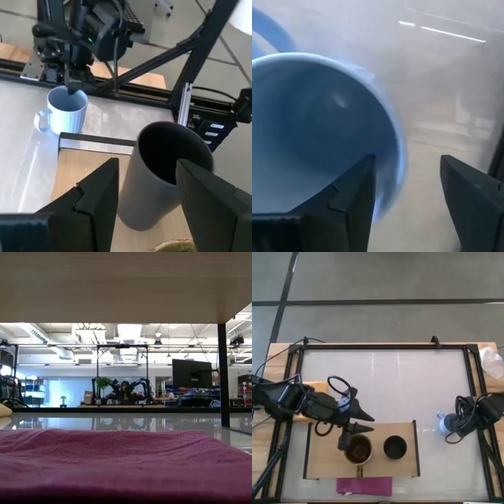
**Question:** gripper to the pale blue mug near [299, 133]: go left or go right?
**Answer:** It's left for the pale blue mug near [299, 133].

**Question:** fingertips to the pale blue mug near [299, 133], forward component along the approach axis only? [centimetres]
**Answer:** 5.1 cm more.

